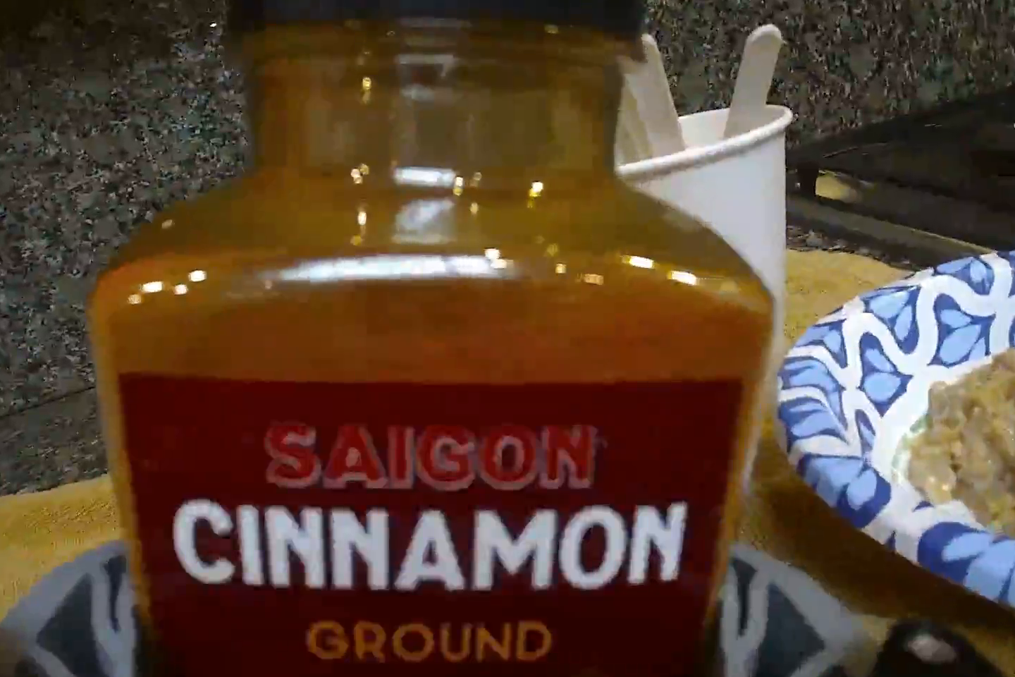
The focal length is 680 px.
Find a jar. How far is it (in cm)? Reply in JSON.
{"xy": [431, 386], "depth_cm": 6.8}
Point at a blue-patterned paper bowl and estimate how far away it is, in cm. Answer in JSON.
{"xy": [863, 367], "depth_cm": 20.5}
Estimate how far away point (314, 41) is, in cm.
7.1
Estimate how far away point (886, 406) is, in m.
0.205
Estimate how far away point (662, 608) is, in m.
0.077
